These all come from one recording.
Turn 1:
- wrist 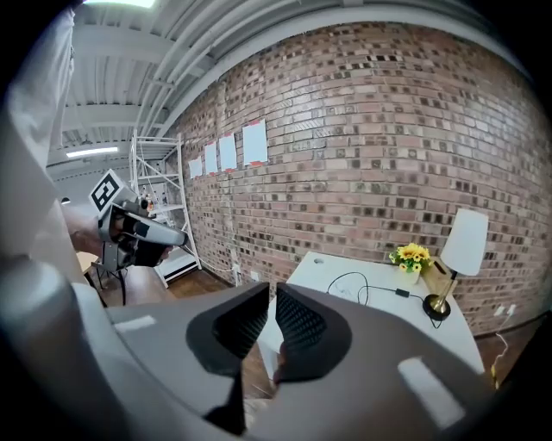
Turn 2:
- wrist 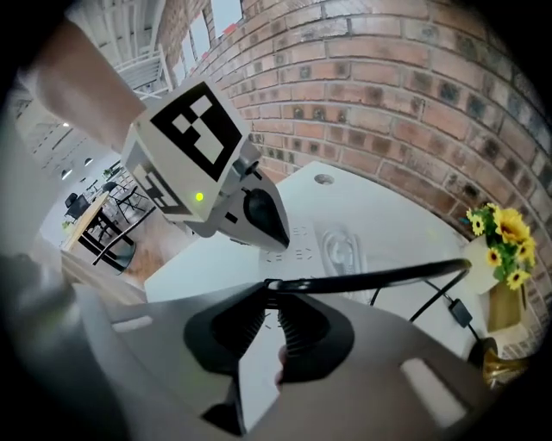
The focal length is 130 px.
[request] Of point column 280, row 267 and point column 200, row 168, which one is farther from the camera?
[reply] Point column 280, row 267.
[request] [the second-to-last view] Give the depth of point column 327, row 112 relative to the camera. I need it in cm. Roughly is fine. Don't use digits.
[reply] Fifty-six centimetres.
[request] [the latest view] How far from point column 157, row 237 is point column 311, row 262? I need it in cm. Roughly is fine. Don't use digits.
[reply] One hundred ninety centimetres.
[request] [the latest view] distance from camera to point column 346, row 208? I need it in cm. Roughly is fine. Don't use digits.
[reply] Twenty-seven centimetres.
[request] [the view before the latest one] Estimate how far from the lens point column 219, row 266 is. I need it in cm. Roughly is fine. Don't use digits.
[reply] One hundred forty-nine centimetres.
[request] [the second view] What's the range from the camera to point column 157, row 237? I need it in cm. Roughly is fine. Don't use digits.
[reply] One hundred twenty-nine centimetres.
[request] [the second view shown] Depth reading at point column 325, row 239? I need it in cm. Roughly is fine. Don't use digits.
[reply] Twenty centimetres.
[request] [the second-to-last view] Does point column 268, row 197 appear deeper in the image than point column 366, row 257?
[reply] Yes.
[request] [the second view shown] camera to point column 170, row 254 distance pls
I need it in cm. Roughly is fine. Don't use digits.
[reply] One hundred eleven centimetres.
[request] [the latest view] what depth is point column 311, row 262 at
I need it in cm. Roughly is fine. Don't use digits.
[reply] Eighteen centimetres.
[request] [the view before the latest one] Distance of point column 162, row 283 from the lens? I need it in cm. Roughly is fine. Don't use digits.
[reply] One hundred thirty-eight centimetres.
